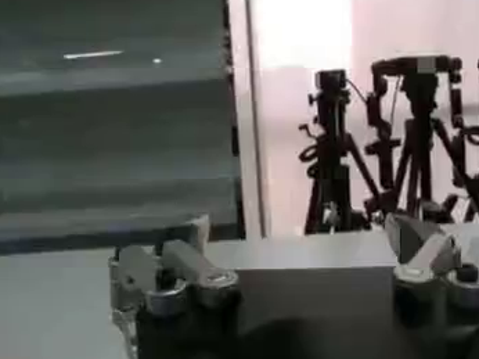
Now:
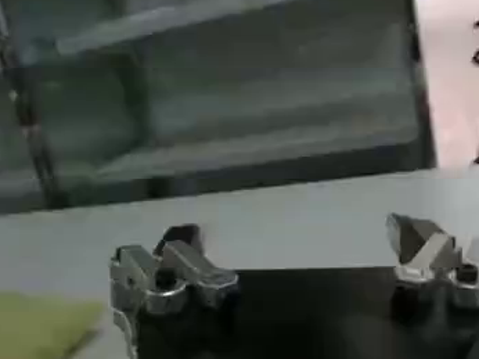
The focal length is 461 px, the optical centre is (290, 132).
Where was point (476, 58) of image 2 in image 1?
[303, 156]
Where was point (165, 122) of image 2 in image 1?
out of view
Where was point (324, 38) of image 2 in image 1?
[173, 123]
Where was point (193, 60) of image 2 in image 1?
[40, 128]
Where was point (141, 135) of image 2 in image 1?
out of view
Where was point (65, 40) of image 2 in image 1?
out of view
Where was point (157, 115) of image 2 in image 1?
out of view
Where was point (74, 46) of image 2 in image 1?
out of view
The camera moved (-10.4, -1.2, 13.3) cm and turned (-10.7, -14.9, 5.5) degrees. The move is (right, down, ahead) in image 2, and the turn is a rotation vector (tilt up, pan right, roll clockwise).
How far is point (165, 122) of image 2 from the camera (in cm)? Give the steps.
Match in image 1: out of view, so can't triangulate
Depth by eye ≈ 158.3 cm
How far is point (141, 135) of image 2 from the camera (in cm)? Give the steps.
Match in image 1: out of view, so can't triangulate
Depth by eye ≈ 156.2 cm
